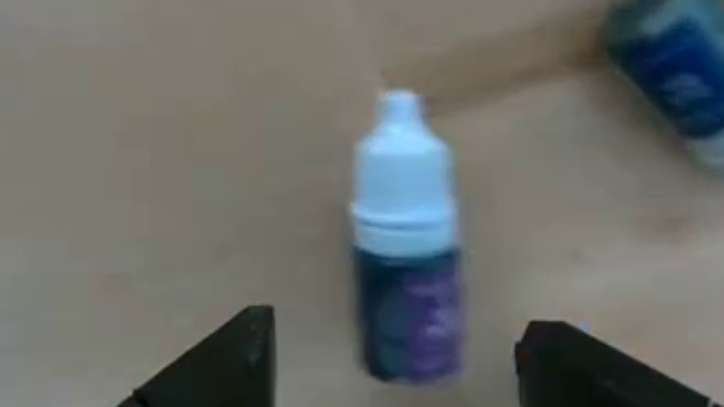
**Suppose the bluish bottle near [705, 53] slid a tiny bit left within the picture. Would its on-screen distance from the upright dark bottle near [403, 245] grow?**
no

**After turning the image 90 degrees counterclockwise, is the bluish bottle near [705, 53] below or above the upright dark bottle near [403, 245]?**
above

